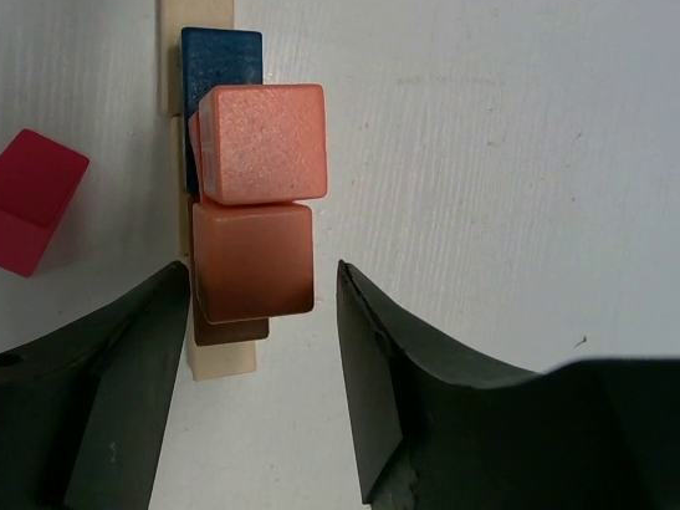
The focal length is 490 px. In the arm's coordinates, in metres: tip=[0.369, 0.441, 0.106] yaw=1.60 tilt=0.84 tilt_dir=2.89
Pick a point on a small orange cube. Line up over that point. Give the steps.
Small orange cube: at (252, 251)
Where the gripper would land: (261, 273)
Error right in the picture ≈ -0.008 m
Error up in the picture ≈ 0.009 m
Picture right, in the arm's axes = (cos(yaw), sin(yaw)) = (cos(1.60), sin(1.60)) = (-0.029, 1.000)
Picture up, in the arm's axes = (-sin(yaw), cos(yaw)) = (-1.000, -0.029)
Move = error right × picture right + error up × picture up = -0.008 × (-0.029, 1.000) + 0.009 × (-1.000, -0.029) = (-0.009, -0.008) m
New position = tip + move = (0.369, 0.441) + (-0.009, -0.008) = (0.360, 0.433) m
Length of the move = √((-0.009)² + (-0.008)²) = 0.012 m
Lined up before the move (within 0.02 m)? 0.012 < 0.02, so yes
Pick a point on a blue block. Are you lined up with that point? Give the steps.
Blue block: at (216, 56)
Where the gripper would land: (261, 273)
Error right in the picture ≈ -0.008 m
Error up in the picture ≈ 0.072 m
Picture right, in the arm's axes = (cos(yaw), sin(yaw)) = (cos(1.60), sin(1.60)) = (-0.029, 1.000)
Picture up, in the arm's axes = (-sin(yaw), cos(yaw)) = (-1.000, -0.029)
Move = error right × picture right + error up × picture up = -0.008 × (-0.029, 1.000) + 0.072 × (-1.000, -0.029) = (-0.072, -0.010) m
New position = tip + move = (0.369, 0.441) + (-0.072, -0.010) = (0.297, 0.431) m
Length of the move = √((-0.072)² + (-0.010)²) = 0.073 m
Lined up (within 0.02 m)? 0.073 ≥ 0.02, so no
